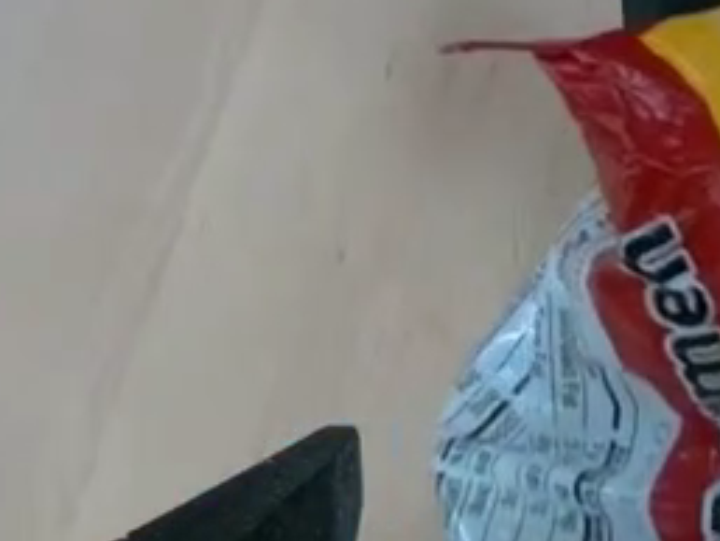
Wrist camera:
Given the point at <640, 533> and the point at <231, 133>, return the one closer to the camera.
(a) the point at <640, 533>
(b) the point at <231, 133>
(a)

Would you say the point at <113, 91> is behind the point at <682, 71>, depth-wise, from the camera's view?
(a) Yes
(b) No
(a)

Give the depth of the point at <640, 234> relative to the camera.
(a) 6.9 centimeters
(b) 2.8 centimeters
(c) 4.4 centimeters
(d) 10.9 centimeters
(d)

